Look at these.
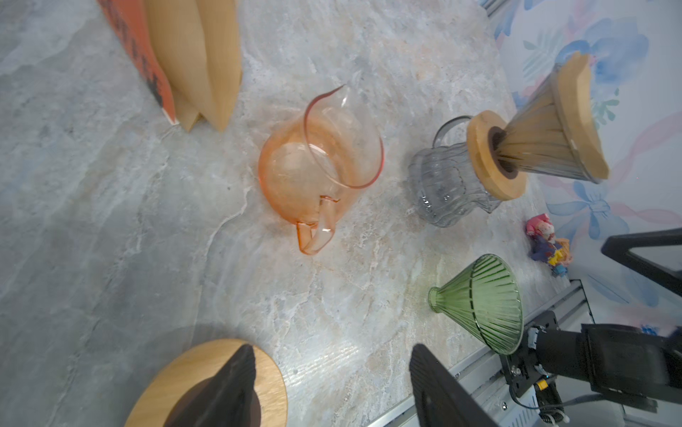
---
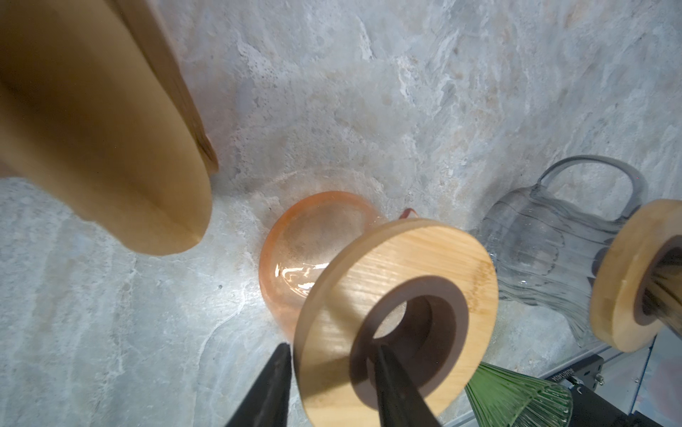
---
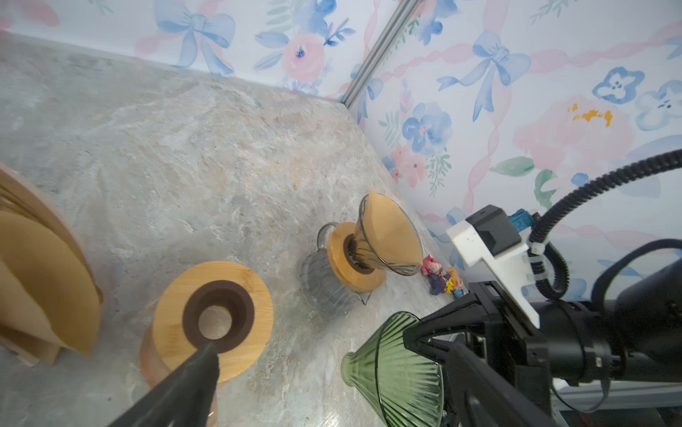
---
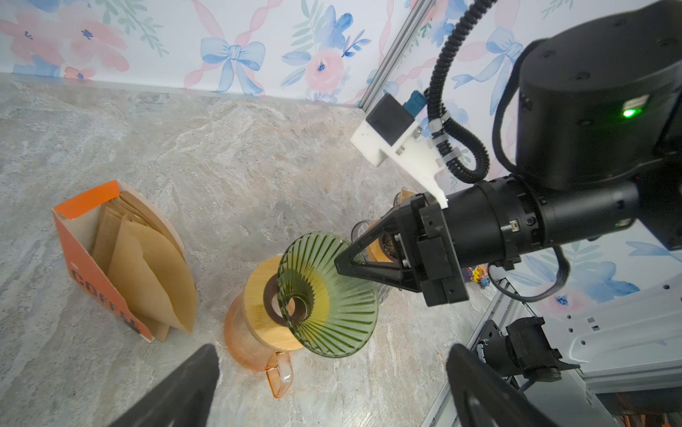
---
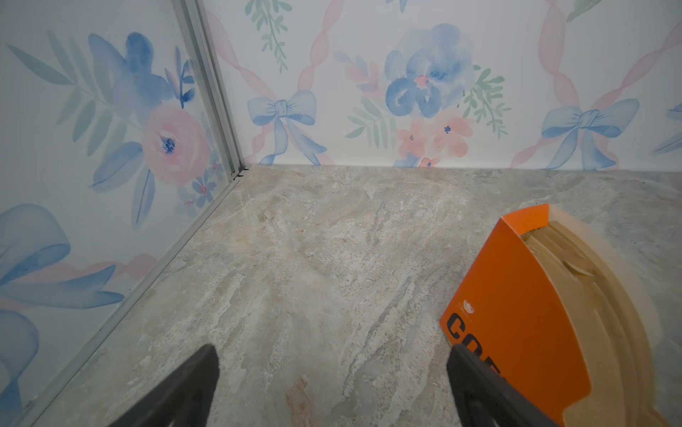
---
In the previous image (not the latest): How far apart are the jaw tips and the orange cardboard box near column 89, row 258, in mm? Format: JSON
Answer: {"estimate_mm": 243}
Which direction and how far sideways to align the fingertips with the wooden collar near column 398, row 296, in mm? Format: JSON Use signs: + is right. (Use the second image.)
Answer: {"right_mm": 25}
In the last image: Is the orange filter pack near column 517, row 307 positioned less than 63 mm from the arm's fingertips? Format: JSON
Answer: {"estimate": false}
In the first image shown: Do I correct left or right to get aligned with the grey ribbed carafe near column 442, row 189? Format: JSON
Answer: {"estimate": "right"}
